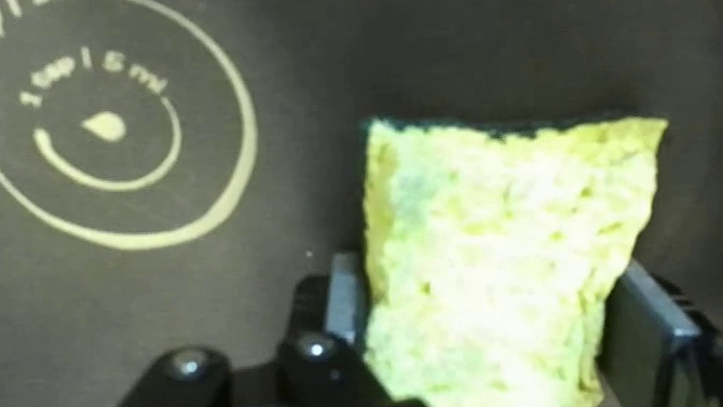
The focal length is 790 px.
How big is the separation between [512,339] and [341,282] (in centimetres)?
3.3

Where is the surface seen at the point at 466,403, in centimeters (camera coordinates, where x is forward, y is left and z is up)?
(15.0, -2.0, -3.8)

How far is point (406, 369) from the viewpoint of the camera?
5.75 inches

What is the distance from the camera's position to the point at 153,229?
0.545ft

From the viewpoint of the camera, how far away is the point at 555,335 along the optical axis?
0.15 meters

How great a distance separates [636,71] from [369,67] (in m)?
0.05

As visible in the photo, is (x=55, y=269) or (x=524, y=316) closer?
(x=524, y=316)

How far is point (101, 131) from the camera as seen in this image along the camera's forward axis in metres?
0.15

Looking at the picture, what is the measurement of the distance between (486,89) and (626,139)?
1.01 inches

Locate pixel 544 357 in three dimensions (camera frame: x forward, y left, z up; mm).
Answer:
(151, -34, -29)

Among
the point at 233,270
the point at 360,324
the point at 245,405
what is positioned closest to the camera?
the point at 245,405

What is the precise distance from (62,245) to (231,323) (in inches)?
1.63

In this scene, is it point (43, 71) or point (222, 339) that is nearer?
point (43, 71)

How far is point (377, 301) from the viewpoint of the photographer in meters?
0.15

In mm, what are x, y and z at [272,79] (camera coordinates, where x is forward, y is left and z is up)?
(145, 16, 23)

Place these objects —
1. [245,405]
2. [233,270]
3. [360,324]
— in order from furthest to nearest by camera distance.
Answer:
1. [233,270]
2. [360,324]
3. [245,405]

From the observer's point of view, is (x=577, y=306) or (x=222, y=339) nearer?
(x=577, y=306)

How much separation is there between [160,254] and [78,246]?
0.059 feet

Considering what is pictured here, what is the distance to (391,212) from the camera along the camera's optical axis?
138mm

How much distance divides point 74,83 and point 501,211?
0.08 metres

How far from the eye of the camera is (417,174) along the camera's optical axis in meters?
0.14

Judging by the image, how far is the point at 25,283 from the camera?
0.579 ft

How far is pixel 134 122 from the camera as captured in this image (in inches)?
5.95
